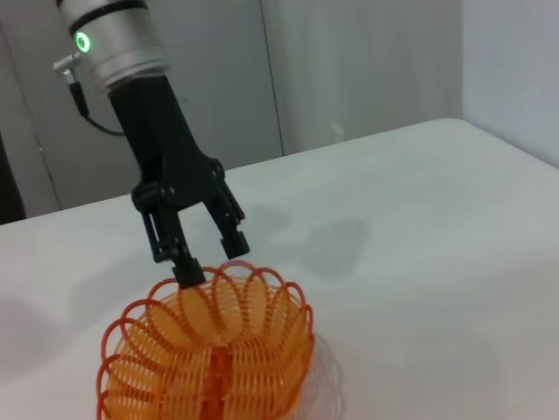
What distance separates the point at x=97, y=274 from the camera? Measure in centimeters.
Approximately 63.1 cm.

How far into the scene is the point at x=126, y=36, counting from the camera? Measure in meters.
Approximately 0.428 m.

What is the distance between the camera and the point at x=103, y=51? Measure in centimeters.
Approximately 42.7 cm.

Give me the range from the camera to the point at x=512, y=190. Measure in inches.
Approximately 27.3 in.

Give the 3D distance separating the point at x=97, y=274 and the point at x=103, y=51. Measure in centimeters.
Approximately 26.4 cm.

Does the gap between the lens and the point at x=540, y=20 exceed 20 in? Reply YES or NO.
YES.

